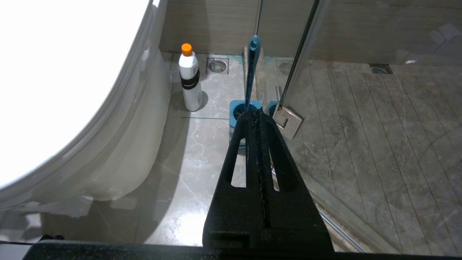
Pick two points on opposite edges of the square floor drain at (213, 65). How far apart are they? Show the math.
Actual size ≈ 8.7 cm
Opposite edges: (206, 65), (228, 66)
Size in pixels = √((228 - 206)² + (66 - 65)²) = 22 px
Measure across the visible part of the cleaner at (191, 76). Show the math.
Actual size ≈ 5.9 cm
Opposite edges: (180, 78), (199, 75)
Size in pixels = √((199 - 180)² + (78 - 75)²) = 19 px
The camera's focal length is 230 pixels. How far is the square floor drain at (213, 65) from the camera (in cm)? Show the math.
Distance from the camera = focal length · actual size / size in pixels = 230 · 8.7 / 22 = 91.0 cm
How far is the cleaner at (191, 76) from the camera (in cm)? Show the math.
Distance from the camera = focal length · actual size / size in pixels = 230 · 5.9 / 19 = 71.4 cm
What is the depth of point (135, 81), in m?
0.436
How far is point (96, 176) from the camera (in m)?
0.443
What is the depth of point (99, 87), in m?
0.357
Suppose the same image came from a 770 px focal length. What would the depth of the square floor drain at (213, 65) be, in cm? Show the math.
Distance from the camera = focal length · actual size / size in pixels = 770 · 8.7 / 22 = 304.5 cm
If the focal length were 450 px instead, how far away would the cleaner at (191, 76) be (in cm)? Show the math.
Distance from the camera = focal length · actual size / size in pixels = 450 · 5.9 / 19 = 139.7 cm
